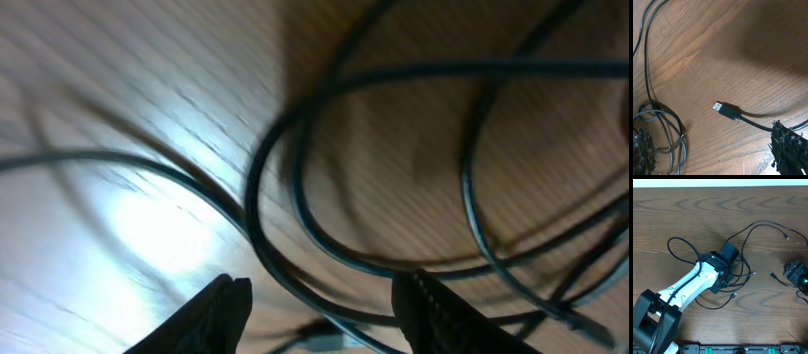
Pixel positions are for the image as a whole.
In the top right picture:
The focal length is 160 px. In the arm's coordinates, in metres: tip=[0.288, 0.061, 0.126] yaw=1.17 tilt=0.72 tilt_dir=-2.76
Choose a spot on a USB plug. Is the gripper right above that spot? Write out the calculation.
USB plug: pixel (724, 111)
Where the gripper would land: (761, 118)
Gap right in the image: about -0.052 m
Gap up in the image: about 0.006 m
Image right, in the arm's axes = (cos(yaw), sin(yaw)) = (cos(1.17), sin(1.17)) = (0.390, 0.921)
Image up, in the arm's axes = (-sin(yaw), cos(yaw)) = (-0.921, 0.390)
Move = gap right * image right + gap up * image up = -0.052 * (0.390, 0.921) + 0.006 * (-0.921, 0.390) = (-0.026, -0.046) m
Target = tip + move = (0.288, 0.061) + (-0.026, -0.046) = (0.262, 0.015) m
Distance to move = sqrt((-0.026)^2 + (-0.046)^2) = 0.053 m
Lined up (within 0.02 m)? 0.053 >= 0.02, so no
